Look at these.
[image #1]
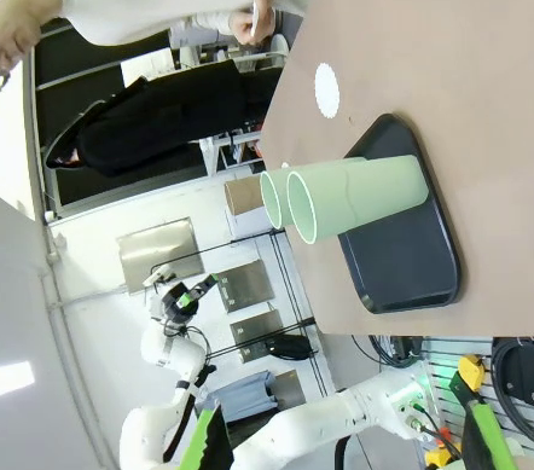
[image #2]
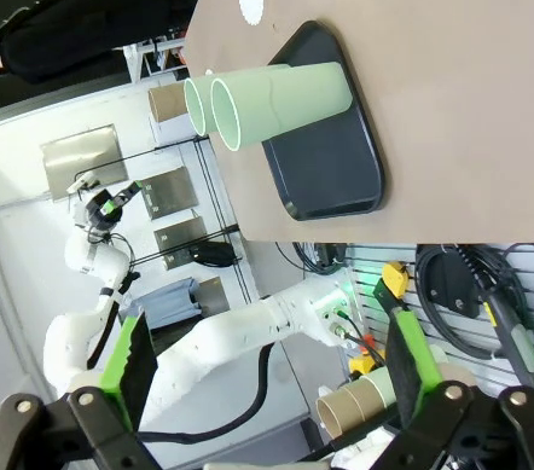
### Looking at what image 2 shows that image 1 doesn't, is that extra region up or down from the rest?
down

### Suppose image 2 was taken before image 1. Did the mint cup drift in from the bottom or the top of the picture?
the top

